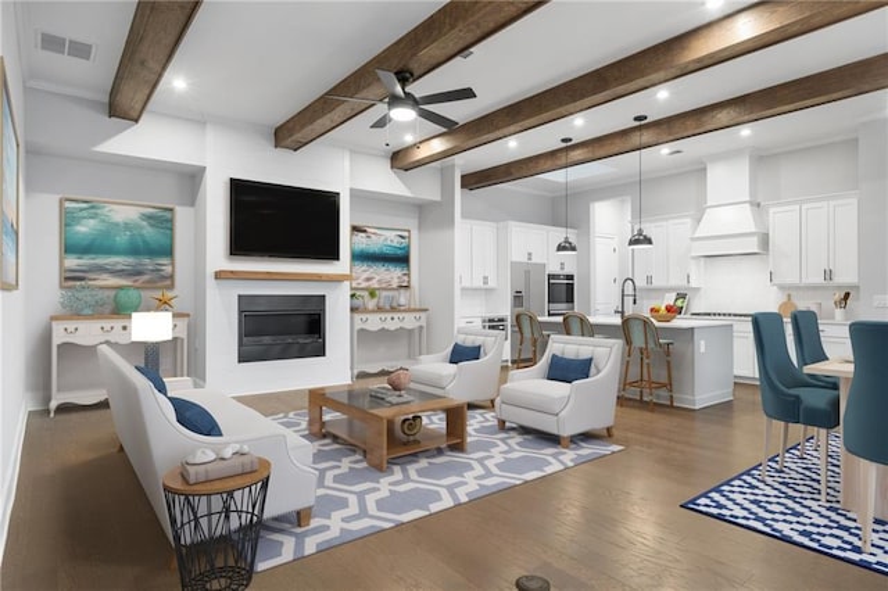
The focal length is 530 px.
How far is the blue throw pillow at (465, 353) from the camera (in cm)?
557.8
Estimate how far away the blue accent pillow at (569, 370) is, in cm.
449.6
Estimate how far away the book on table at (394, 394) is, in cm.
416.4
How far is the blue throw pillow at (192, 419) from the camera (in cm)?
256.2
